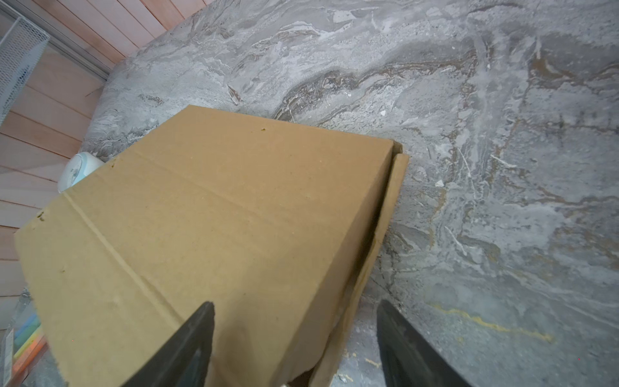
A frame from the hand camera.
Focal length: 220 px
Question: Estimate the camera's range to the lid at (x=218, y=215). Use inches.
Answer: 5.9 inches

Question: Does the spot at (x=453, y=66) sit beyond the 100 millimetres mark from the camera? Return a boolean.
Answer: true

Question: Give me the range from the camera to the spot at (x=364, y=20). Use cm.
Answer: 27.3 centimetres

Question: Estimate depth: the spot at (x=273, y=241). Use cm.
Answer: 12.8 centimetres

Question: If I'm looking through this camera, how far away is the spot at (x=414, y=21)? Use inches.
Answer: 9.5 inches

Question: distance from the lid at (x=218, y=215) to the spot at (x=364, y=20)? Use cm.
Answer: 28.6 centimetres

